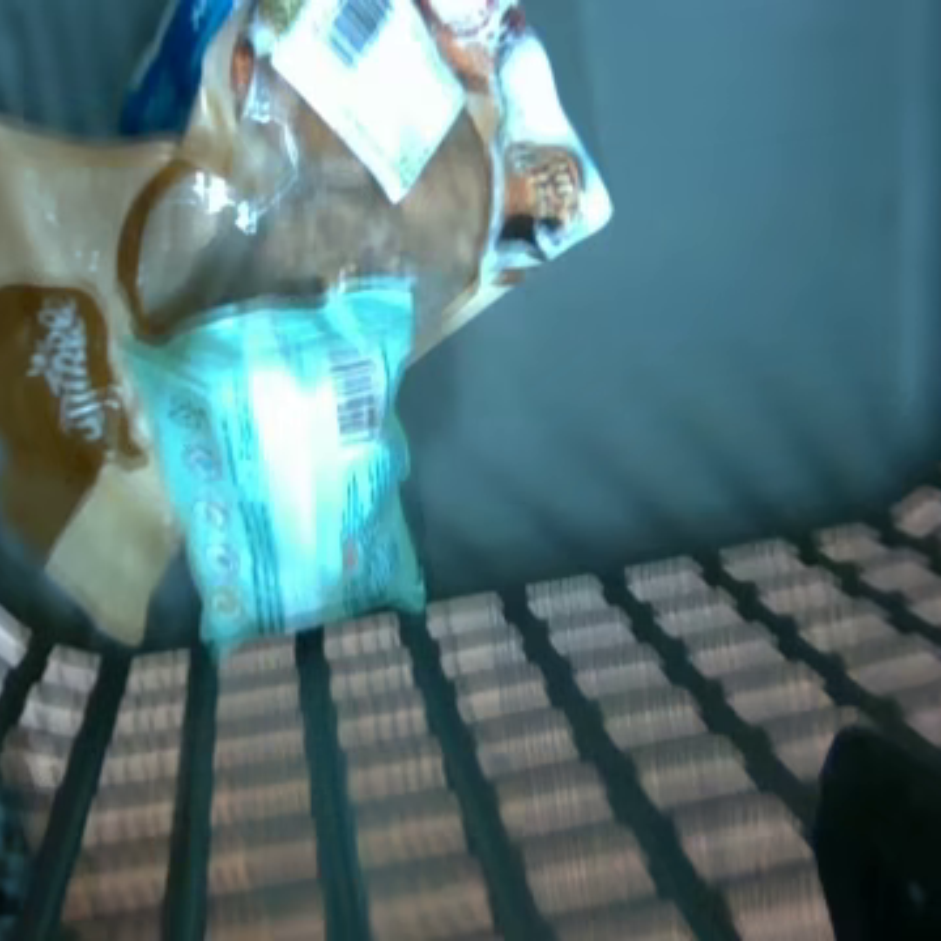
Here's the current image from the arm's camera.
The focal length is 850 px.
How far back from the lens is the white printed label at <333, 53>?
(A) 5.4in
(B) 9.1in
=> B
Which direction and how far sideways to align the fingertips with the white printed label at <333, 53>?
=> 0.3in left
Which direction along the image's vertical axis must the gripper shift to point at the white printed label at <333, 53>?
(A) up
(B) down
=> A
